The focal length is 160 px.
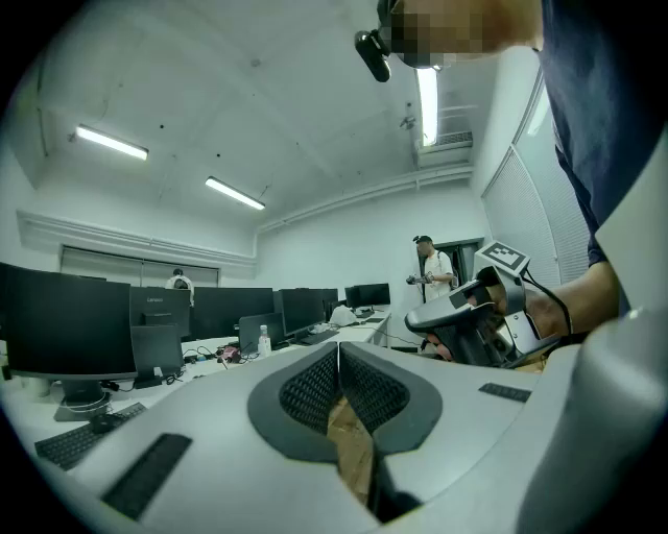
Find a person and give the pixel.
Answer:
[429, 269]

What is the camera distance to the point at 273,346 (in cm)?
102.9

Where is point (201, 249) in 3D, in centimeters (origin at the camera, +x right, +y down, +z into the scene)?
(-252.6, -33.0, 250.0)

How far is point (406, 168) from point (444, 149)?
87.3cm

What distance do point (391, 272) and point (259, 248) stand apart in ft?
11.09

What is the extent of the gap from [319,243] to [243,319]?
8.219ft

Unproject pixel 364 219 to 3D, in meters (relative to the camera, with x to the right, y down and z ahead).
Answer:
(0.585, -0.907, 2.909)

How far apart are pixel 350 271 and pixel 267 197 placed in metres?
2.42

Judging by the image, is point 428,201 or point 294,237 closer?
point 428,201

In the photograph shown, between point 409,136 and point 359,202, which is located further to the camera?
point 359,202

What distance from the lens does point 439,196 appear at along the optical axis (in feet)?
7.71

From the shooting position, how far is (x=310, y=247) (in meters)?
3.33

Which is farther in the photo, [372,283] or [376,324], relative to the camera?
[372,283]

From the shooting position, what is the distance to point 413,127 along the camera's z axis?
1735 mm

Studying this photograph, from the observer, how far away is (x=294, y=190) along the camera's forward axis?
3.11 m

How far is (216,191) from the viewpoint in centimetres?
263.9

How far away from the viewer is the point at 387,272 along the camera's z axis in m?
2.62

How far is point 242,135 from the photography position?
5.703ft
